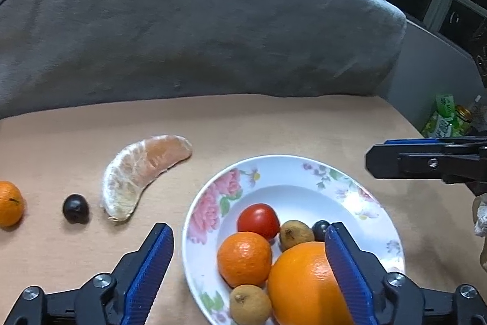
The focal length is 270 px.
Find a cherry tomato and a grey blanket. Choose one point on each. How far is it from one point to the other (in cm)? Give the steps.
Cherry tomato: at (258, 220), depth ≈ 19.4 cm
Grey blanket: at (151, 25), depth ≈ 24.4 cm
Offset in the image plane ≈ 21.6 cm
Depth offset = 24.4 - 19.4 = 5.0 cm
Distance = √(offset in the image plane² + depth offset²) = √(21.6² + 5.0²) = 22.2 cm
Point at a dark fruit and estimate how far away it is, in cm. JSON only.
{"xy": [76, 209], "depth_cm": 17.2}
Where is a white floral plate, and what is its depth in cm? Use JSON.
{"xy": [211, 211], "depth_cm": 19.7}
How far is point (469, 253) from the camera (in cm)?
24.2
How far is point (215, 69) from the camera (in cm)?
31.9
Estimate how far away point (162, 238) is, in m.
0.106
